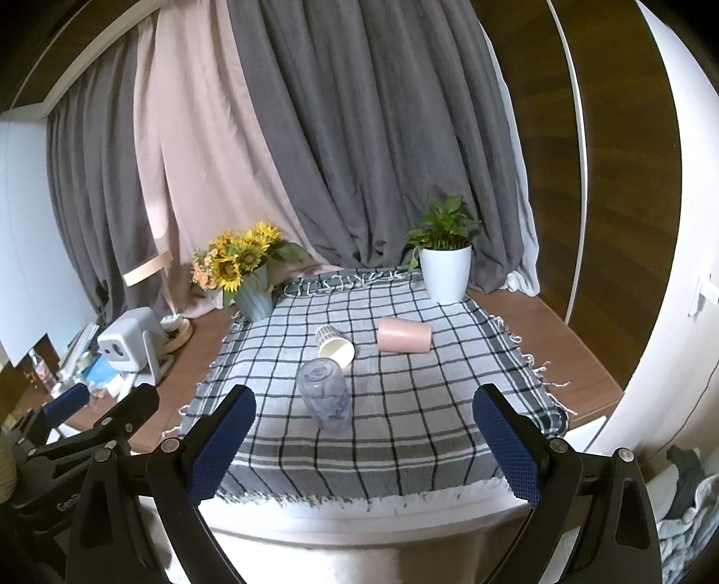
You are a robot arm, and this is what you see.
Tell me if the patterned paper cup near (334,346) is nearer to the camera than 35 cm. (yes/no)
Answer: No
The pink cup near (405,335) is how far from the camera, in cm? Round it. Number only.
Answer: 55
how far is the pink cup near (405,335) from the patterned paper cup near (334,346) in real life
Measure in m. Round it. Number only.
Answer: 0.14
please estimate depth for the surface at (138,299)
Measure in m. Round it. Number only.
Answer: 0.84
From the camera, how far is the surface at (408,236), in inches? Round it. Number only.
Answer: 26
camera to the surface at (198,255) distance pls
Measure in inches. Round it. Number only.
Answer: 25
